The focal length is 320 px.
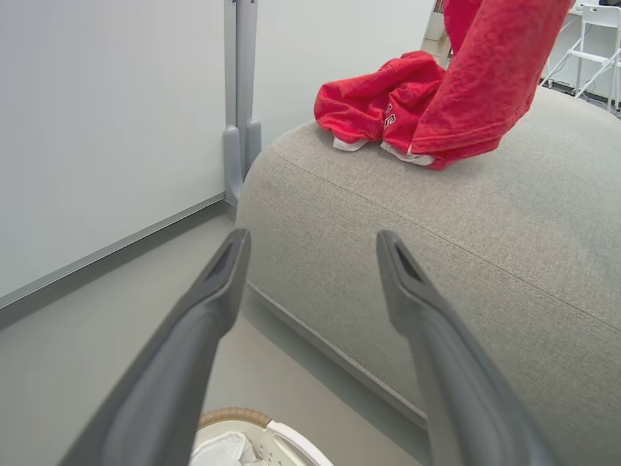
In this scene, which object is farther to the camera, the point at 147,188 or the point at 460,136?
the point at 147,188

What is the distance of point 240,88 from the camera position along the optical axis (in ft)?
2.164

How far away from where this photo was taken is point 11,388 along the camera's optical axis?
0.433 m

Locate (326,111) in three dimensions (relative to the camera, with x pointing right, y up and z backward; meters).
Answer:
(0.022, 0.160, -0.408)

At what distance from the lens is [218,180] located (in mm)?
736

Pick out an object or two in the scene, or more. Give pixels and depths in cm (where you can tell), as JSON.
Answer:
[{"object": "white chair", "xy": [601, 26]}, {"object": "clothing", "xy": [368, 104], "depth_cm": 38.1}]

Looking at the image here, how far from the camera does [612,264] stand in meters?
0.290

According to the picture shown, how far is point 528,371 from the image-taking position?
289mm

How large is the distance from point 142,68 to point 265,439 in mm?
546

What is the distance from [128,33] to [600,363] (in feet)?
2.214

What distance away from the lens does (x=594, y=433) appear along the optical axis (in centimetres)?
27.4

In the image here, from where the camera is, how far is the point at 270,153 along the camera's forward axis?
1.421ft

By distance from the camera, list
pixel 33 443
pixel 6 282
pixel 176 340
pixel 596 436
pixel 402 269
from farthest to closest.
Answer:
pixel 6 282 → pixel 33 443 → pixel 596 436 → pixel 402 269 → pixel 176 340

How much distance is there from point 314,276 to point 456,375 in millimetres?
341

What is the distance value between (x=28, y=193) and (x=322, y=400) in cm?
53.4

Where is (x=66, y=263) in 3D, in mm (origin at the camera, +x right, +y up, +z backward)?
(-422, -54, -527)

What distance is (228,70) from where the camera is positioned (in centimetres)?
61.1

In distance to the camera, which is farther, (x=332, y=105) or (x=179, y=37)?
(x=179, y=37)
